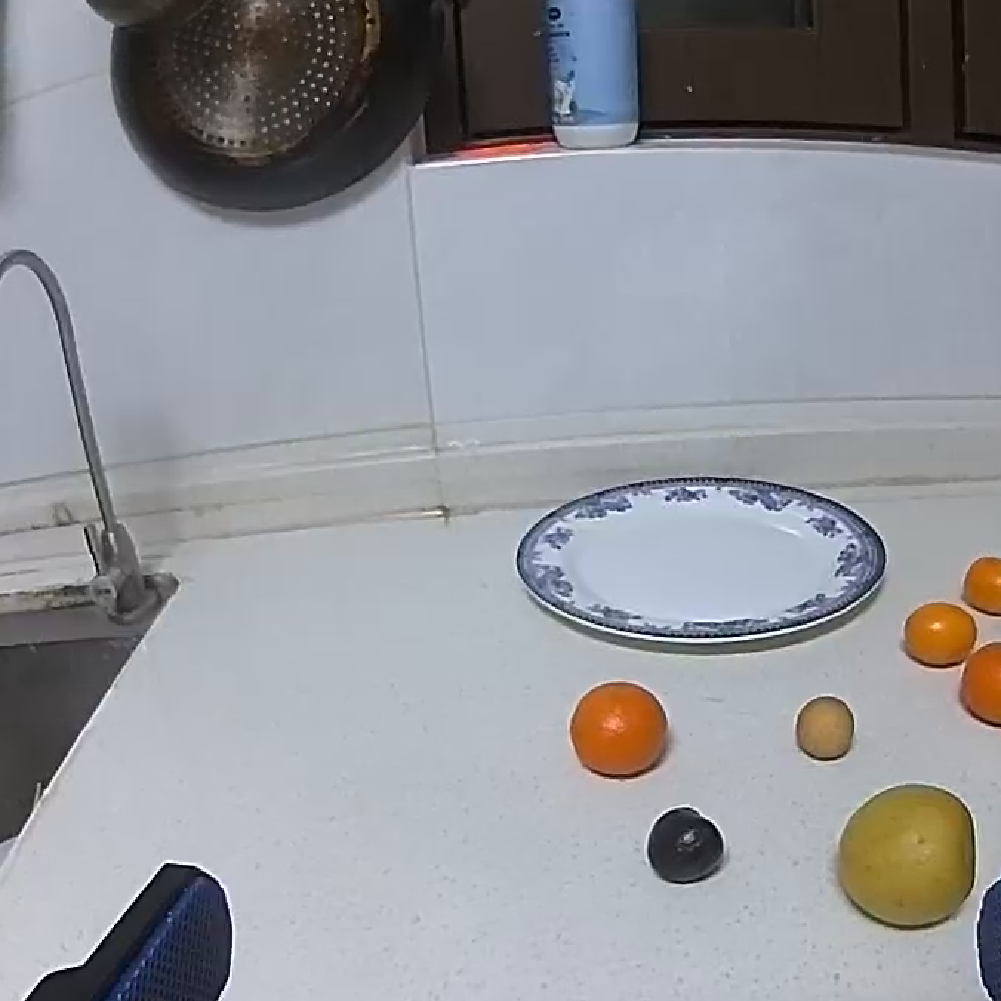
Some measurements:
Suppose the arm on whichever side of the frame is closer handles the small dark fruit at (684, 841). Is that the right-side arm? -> Yes
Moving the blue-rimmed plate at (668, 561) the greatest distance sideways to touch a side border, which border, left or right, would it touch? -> Left
